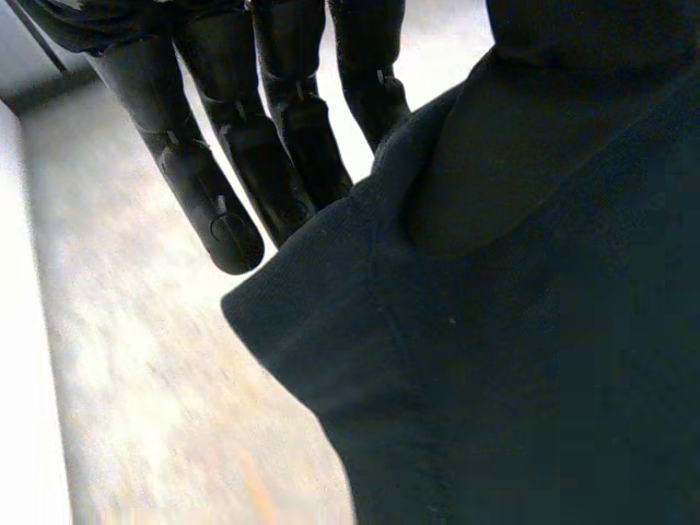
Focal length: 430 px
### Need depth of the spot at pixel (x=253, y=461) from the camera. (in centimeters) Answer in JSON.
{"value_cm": 56.6}

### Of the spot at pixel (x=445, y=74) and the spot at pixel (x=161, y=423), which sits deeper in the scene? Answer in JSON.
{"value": "spot at pixel (x=445, y=74)"}

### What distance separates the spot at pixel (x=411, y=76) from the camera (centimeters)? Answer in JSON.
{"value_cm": 102.9}

